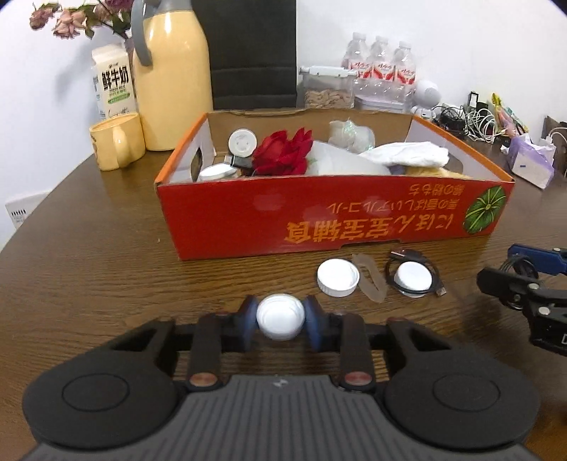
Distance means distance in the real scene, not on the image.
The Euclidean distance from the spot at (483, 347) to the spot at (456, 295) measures 49mm.
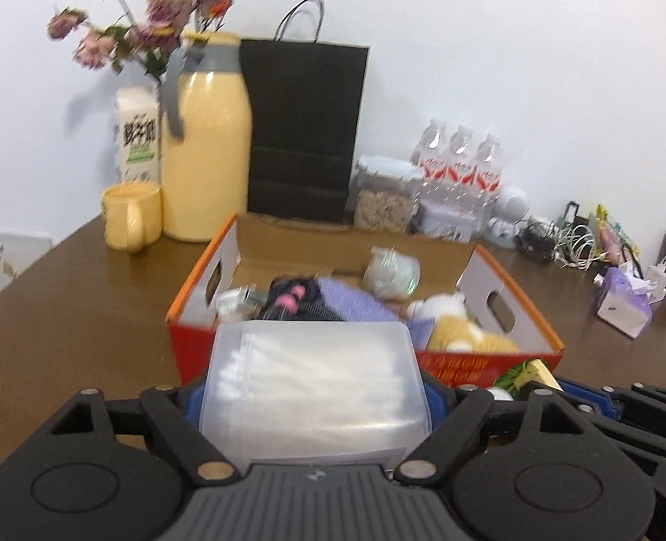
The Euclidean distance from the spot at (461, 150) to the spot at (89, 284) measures 687mm.
